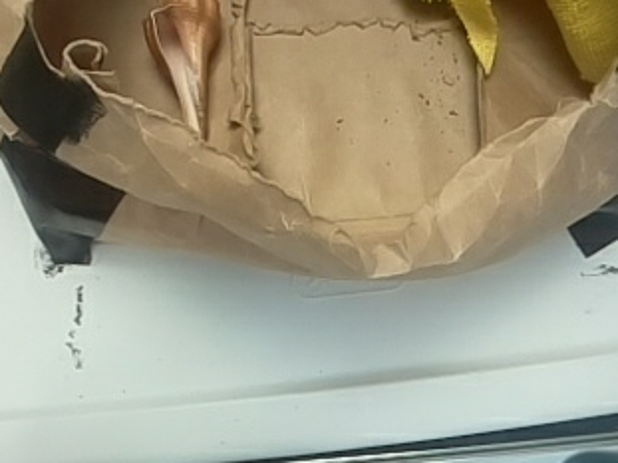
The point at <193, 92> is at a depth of 11.2 in.
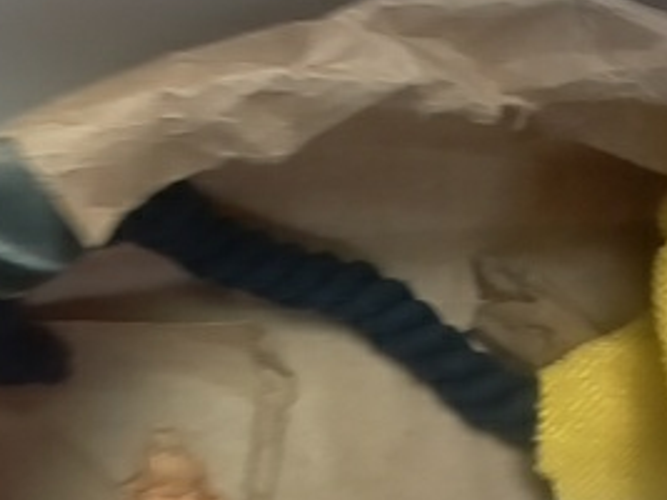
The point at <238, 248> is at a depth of 8.3 in.
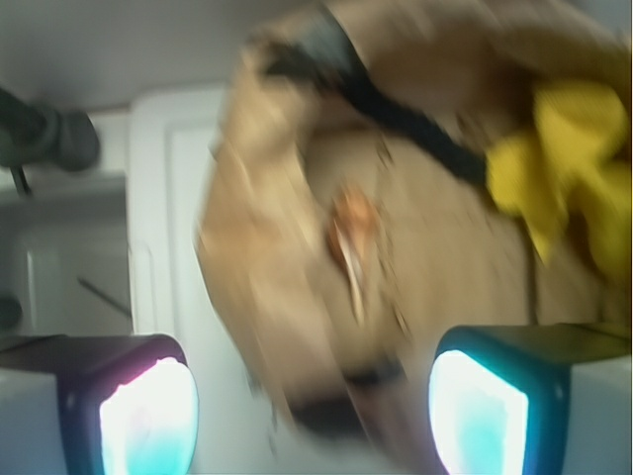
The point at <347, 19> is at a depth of 4.8 in.
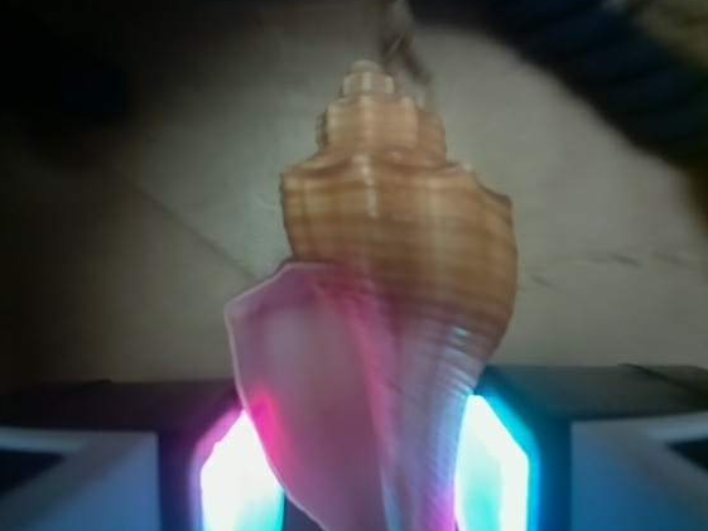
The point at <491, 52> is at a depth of 3.8 in.
